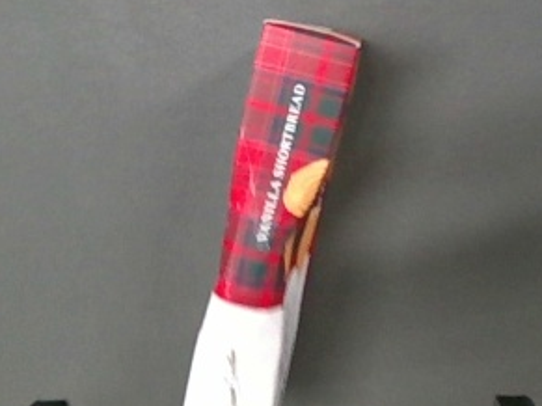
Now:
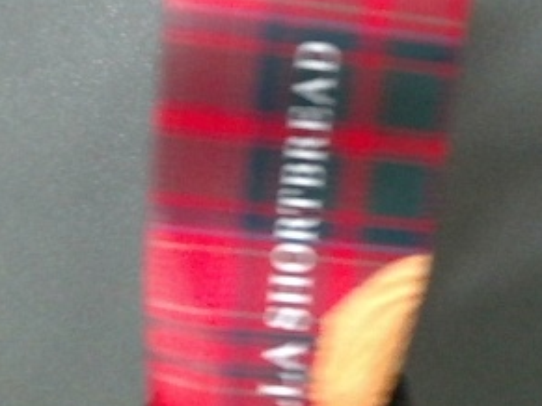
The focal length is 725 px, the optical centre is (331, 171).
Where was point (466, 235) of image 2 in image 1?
[386, 171]
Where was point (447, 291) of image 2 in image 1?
[374, 198]
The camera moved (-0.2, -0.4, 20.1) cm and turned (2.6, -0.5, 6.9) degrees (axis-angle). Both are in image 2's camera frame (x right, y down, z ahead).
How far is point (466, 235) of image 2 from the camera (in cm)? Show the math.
In image 1: (386, 171)
Lens distortion: small
Corrected for the turn = (386, 171) rotated by (-2.6, 0.5, -6.9) degrees = (394, 197)
Disparity in x = 394 − 466 = -72 px
Pixels from centre = 394 − 331 = 63 px
Depth = (focal length × move right − pixels from centre × move ahead) / disparity = (725 × (-0.2) − 63 × 20.1) / (-72) = (-145 − 1266.3) / (-72) = -1411.3 / (-72) = 19.6 cm
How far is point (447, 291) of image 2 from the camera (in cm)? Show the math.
In image 1: (374, 198)
Lens distortion: small
Corrected for the turn = (374, 198) rotated by (-2.6, 0.5, -6.9) degrees = (385, 225)
Disparity in y = 225 − 291 = -66 px
Pixels from centre = 225 − 171 = 54 px
Depth = (focal length × move down − pixels from centre × move ahead) / disparity = (725 × (-0.4) − 54 × 20.1) / (-66) = (-290 − 1085.4) / (-66) = -1375.4 / (-66) = 20.8 cm
